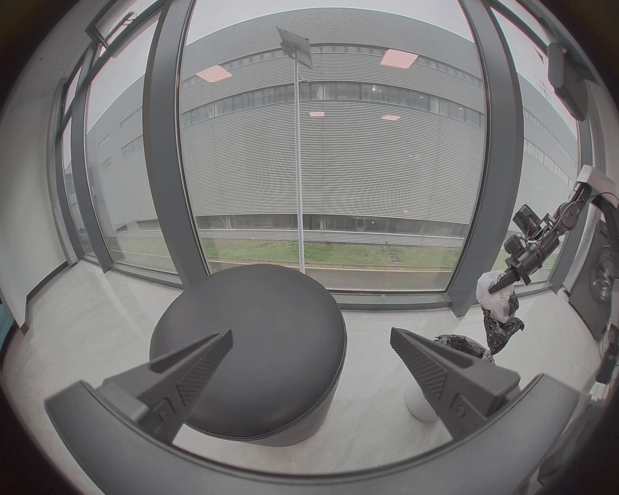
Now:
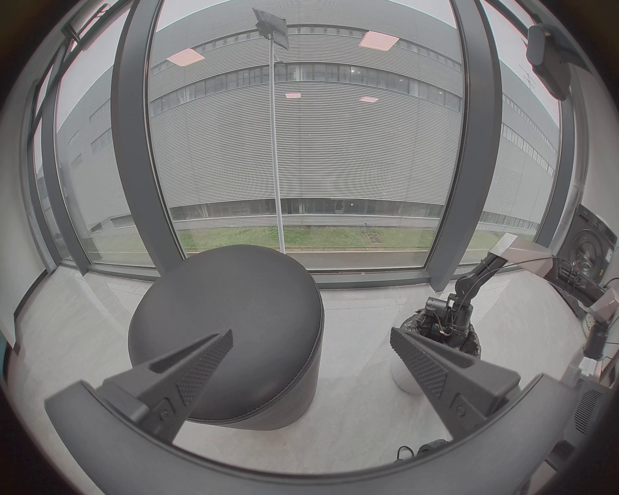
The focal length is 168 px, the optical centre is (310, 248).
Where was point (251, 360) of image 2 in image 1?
[268, 380]
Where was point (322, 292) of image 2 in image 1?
[343, 313]
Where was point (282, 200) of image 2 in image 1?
[304, 216]
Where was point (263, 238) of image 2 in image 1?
[283, 252]
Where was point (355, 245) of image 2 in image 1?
[376, 264]
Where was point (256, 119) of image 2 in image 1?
[281, 136]
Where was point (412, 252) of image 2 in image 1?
[433, 272]
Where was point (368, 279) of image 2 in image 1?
[387, 299]
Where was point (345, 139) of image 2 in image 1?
[368, 157]
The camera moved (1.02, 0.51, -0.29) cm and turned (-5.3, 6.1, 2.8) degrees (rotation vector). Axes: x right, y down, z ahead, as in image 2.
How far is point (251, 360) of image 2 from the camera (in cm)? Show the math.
In image 1: (268, 380)
Lens distortion: too large to triangulate
Depth by eye ≈ 15.1 cm
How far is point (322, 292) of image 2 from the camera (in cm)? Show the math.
In image 1: (343, 313)
Lens distortion: small
With the camera's turn undone = (343, 313) rotated by (5.3, -6.1, -2.8) degrees = (327, 294)
Disparity in x = 327 - 322 = 5 px, too small to triangulate
Depth by eye ≈ 83.2 cm
